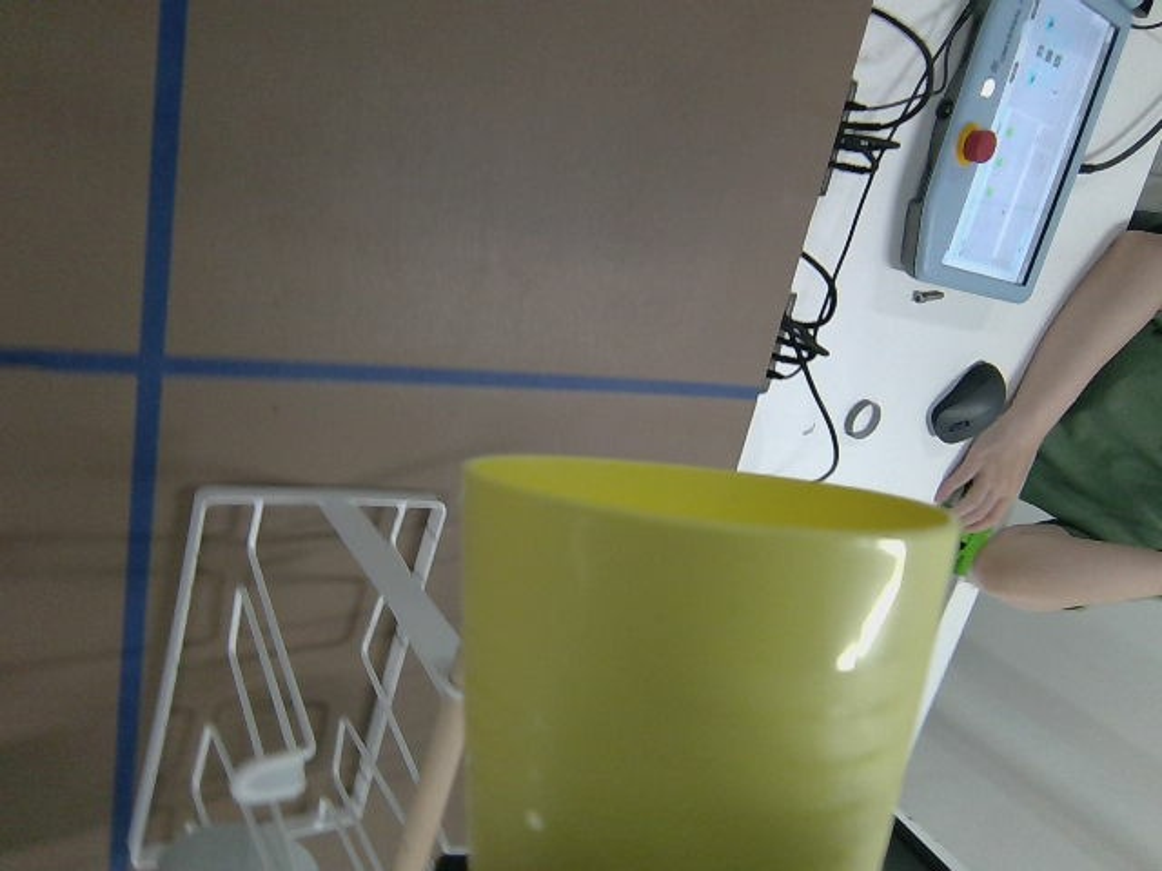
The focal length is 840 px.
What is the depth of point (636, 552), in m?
0.11
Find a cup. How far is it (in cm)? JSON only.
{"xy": [701, 672], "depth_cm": 11.0}
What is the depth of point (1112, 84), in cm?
84.5
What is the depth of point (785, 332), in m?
0.68
